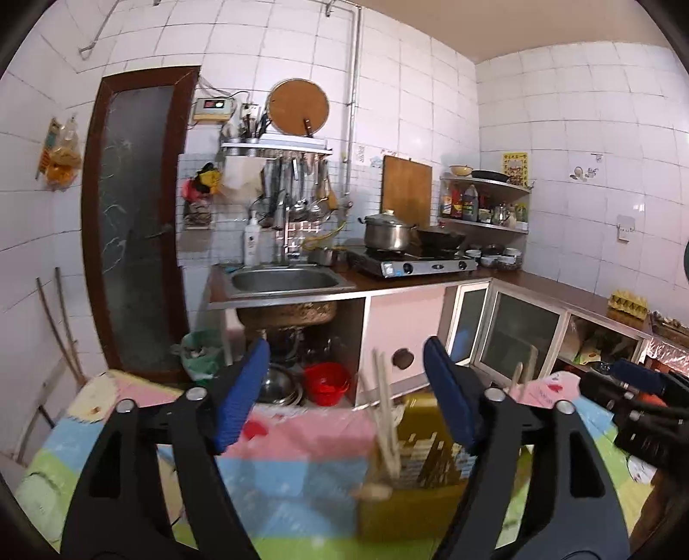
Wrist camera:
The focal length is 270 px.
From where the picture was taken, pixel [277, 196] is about 131.5 cm away.
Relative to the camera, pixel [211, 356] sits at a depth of 106.1 cm.
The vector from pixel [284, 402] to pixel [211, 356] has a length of 39.7 cm.
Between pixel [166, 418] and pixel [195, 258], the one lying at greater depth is pixel [195, 258].
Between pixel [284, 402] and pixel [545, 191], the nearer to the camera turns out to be pixel [284, 402].
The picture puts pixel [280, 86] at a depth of 119.3 cm.
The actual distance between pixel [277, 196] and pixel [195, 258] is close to 55.4 cm.
